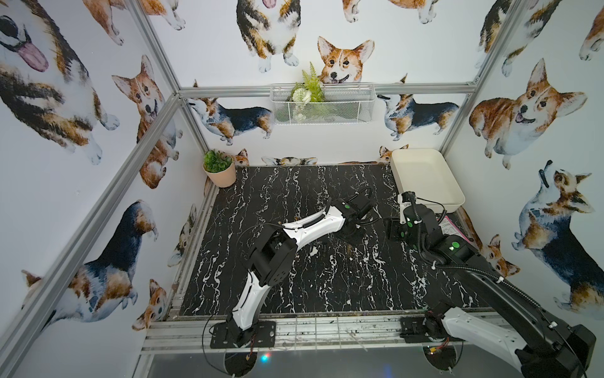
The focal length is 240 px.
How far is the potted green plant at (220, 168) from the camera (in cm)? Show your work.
Actual size ~ 13.0 cm
Opposite edges: (206, 174), (233, 161)
Size in the image = sqrt((233 - 206)**2 + (174 - 161)**2) = 30 px
Distance = focal length * actual size / size in the image = 240 * 13.0 / 30 = 104.0 cm
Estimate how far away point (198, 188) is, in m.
1.173
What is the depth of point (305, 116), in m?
0.908
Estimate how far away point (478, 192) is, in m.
1.027
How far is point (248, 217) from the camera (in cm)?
104.8
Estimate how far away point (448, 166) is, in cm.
112.8
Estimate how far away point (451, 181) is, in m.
1.097
